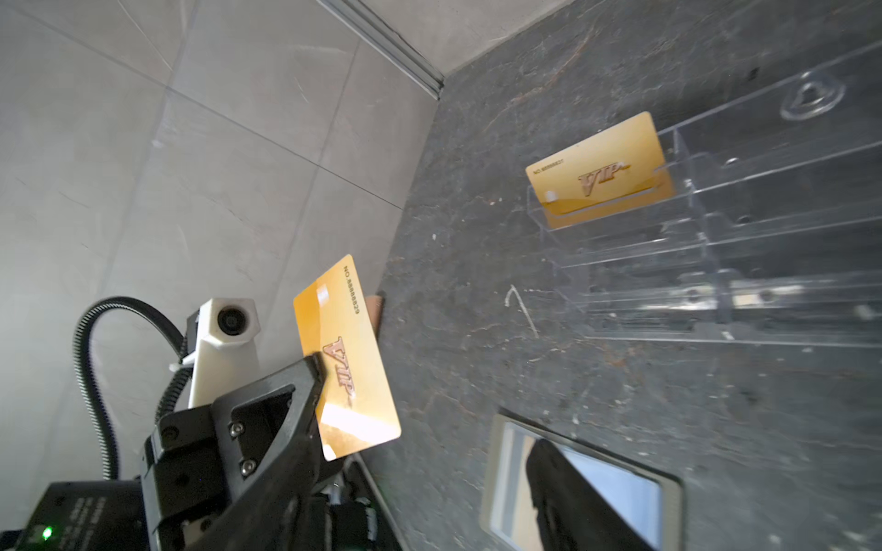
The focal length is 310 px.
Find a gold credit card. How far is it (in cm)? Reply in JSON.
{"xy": [356, 414], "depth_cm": 14.8}
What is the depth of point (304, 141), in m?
0.61
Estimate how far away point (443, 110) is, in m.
0.64
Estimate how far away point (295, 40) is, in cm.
57.4
